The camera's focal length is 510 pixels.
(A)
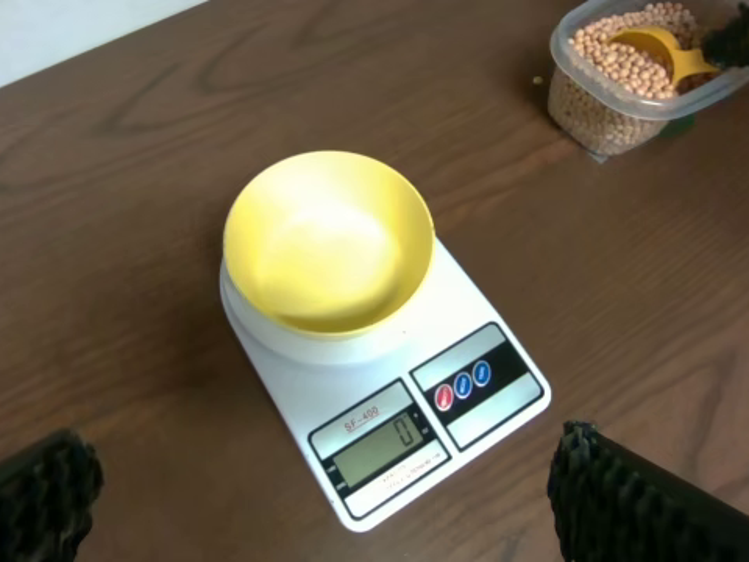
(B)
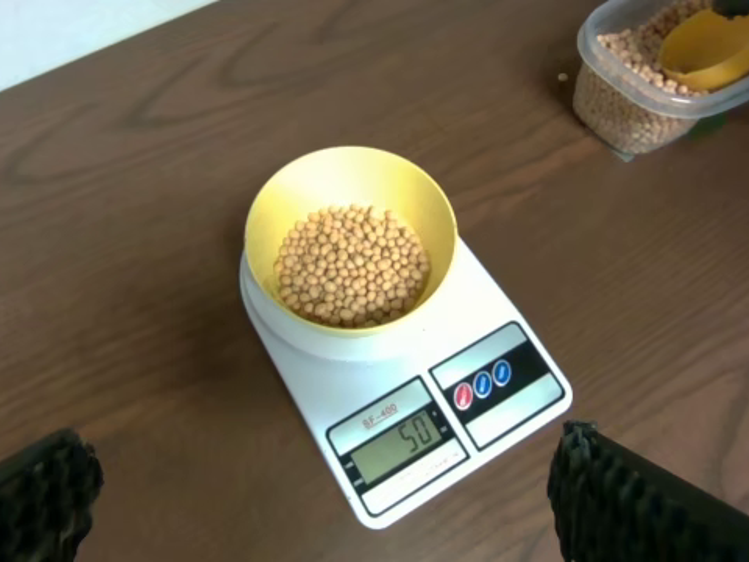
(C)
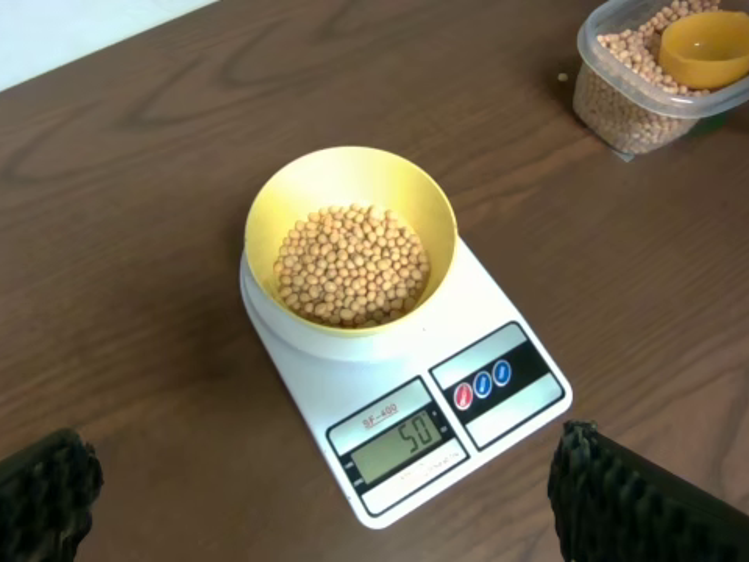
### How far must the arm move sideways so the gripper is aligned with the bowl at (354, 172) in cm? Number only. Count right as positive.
1.8

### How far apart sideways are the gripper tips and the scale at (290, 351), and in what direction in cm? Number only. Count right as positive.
-2.2

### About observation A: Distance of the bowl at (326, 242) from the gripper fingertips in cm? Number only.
24.2

